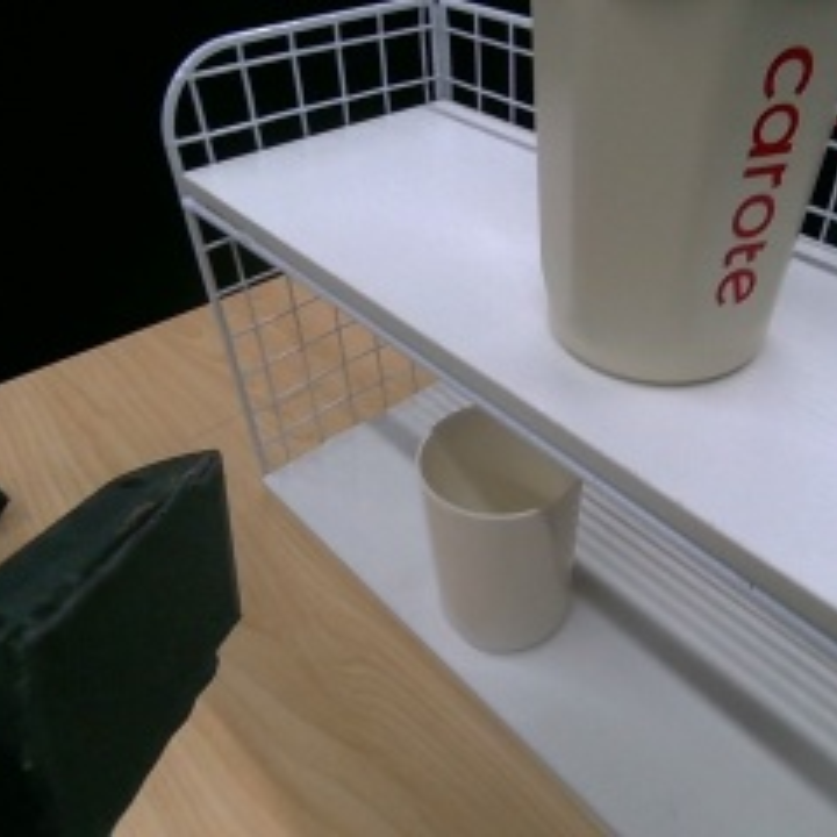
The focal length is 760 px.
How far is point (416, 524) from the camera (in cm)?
42.5
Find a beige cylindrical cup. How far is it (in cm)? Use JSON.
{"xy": [500, 496], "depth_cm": 37.3}
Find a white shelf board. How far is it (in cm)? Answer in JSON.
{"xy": [793, 458], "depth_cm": 19.9}
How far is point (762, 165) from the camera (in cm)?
17.7
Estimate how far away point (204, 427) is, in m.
0.512
